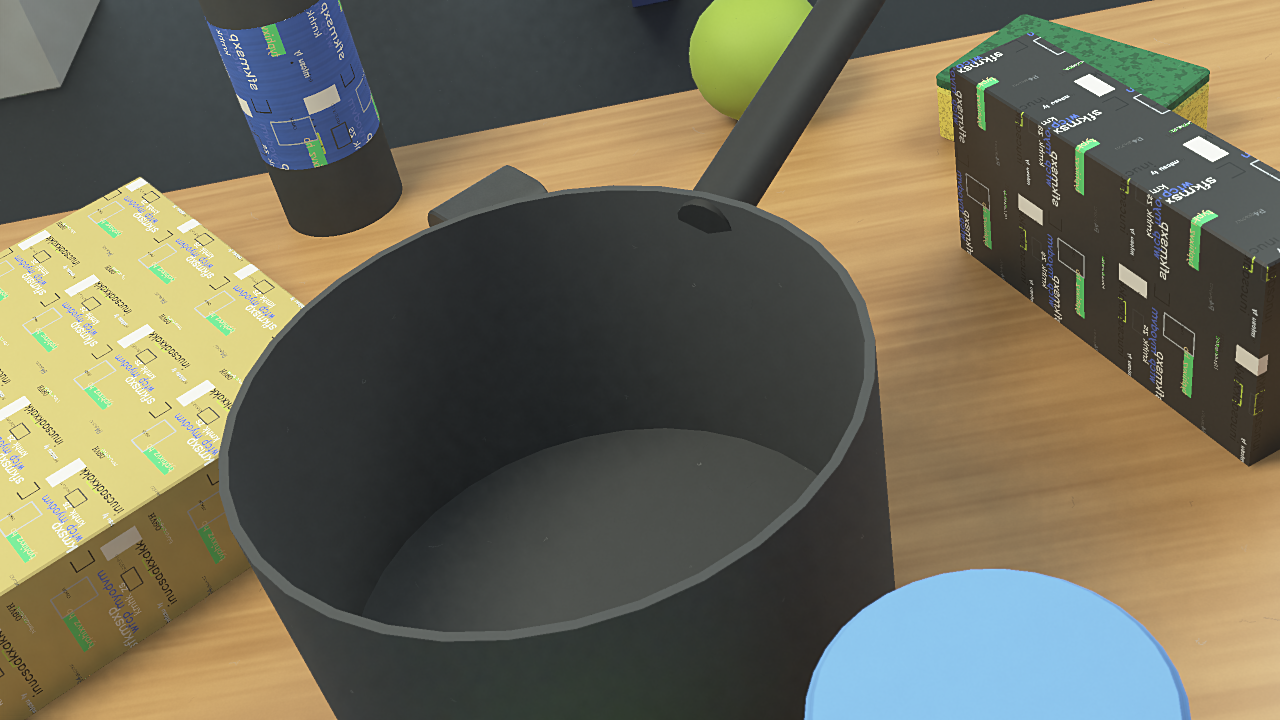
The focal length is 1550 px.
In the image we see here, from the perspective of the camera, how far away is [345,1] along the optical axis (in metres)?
2.955

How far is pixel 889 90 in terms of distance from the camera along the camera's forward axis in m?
0.767

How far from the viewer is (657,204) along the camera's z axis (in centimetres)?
53.5

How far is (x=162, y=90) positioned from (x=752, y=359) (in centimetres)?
247.9

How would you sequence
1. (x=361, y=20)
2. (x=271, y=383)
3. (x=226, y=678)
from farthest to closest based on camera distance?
(x=361, y=20) → (x=226, y=678) → (x=271, y=383)

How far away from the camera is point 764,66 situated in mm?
724

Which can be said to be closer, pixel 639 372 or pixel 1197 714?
pixel 1197 714

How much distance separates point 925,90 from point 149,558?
0.427 metres

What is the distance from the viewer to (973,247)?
651 mm

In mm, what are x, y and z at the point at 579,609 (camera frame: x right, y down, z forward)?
(-21, 87, 542)

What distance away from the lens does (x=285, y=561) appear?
49.8cm

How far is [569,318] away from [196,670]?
0.185m

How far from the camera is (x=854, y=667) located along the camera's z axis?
327 mm

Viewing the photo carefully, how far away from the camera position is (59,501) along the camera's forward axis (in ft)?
1.837

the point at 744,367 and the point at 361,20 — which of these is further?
the point at 361,20

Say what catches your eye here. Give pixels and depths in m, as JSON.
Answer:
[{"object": "box", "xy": [1127, 232], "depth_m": 0.544}]

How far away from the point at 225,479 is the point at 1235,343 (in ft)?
1.075

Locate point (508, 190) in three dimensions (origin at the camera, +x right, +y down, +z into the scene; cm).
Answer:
(-6.1, -7.9, 72.2)
